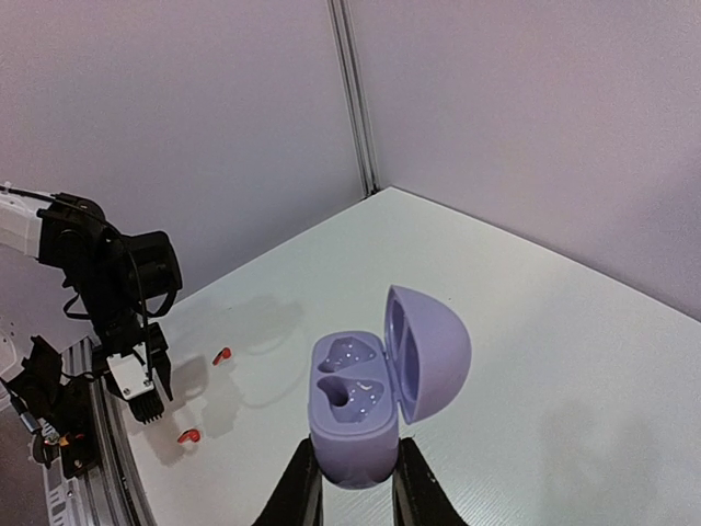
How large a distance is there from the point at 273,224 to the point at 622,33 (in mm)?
729

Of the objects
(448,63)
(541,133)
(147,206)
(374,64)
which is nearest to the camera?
(541,133)

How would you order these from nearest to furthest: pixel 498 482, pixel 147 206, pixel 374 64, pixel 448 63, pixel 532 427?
1. pixel 498 482
2. pixel 532 427
3. pixel 448 63
4. pixel 147 206
5. pixel 374 64

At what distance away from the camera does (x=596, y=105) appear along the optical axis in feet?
1.31

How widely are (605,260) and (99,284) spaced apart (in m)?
0.70

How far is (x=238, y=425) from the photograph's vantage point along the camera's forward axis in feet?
1.38

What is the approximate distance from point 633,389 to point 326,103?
763 mm

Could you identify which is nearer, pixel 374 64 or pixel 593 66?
pixel 593 66

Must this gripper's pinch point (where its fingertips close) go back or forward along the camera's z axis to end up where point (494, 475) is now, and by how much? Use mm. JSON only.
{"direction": "forward", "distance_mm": 223}

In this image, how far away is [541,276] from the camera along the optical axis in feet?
1.75

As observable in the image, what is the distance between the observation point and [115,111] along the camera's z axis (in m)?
0.51

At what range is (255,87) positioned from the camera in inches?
25.73

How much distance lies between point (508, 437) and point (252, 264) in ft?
1.78

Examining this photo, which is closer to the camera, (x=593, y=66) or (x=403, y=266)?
(x=593, y=66)

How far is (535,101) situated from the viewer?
1.560ft

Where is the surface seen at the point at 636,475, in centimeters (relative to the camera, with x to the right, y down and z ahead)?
(29.4, 22.0, 26.3)

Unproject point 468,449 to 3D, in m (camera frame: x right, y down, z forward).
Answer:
(0.122, 0.198, 0.347)

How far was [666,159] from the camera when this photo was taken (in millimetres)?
351

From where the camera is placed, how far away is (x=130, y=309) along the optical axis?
0.39 meters

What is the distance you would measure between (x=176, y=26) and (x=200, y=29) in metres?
0.04

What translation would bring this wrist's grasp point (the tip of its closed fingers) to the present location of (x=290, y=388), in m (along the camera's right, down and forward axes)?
(-0.080, 0.109, 0.363)

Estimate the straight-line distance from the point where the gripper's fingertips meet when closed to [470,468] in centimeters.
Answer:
30.8

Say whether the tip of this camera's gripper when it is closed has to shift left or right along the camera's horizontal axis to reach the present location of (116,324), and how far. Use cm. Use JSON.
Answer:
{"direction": "left", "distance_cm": 27.8}

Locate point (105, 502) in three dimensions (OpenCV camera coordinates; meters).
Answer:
(-0.311, 0.303, 0.331)

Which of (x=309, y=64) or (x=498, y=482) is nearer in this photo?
(x=498, y=482)

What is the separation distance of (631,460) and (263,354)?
19.20 inches

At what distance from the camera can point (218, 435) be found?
41.0cm
